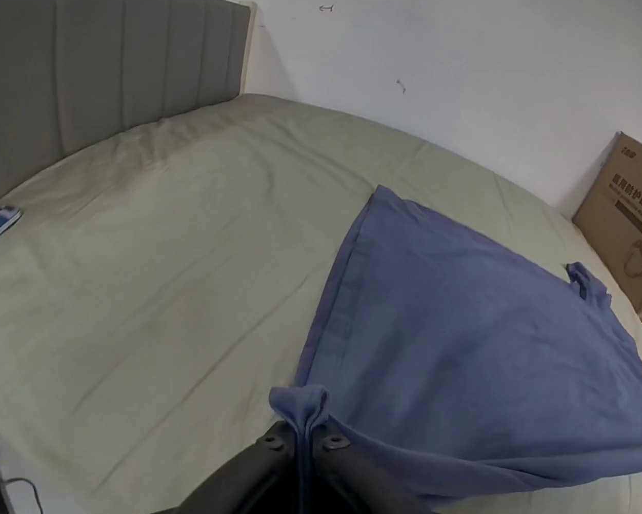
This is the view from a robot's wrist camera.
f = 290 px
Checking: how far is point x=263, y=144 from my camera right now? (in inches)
21.0 inches.

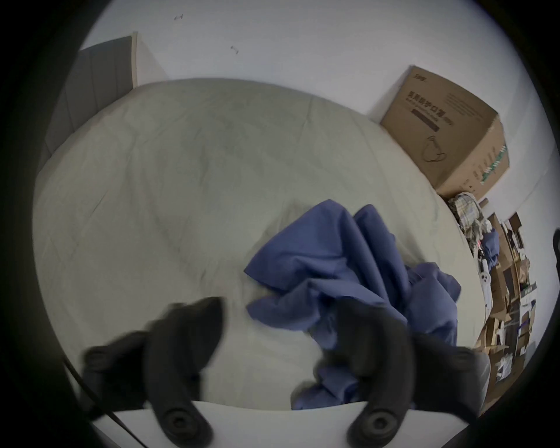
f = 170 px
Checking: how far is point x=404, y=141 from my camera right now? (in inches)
25.1 inches.

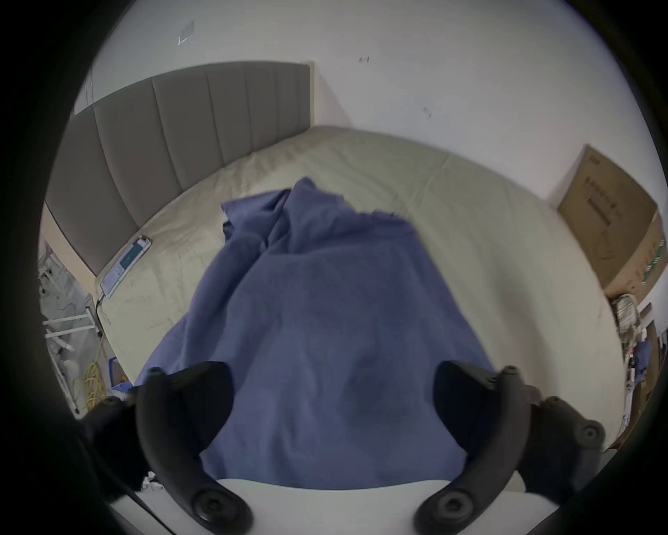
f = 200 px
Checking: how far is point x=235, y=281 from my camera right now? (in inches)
8.7 inches.

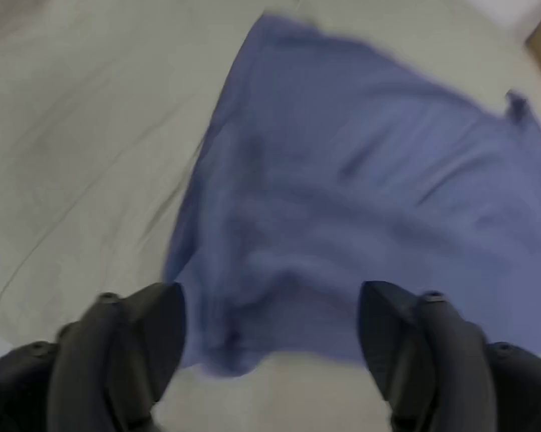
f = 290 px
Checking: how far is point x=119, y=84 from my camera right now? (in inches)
8.1 inches.

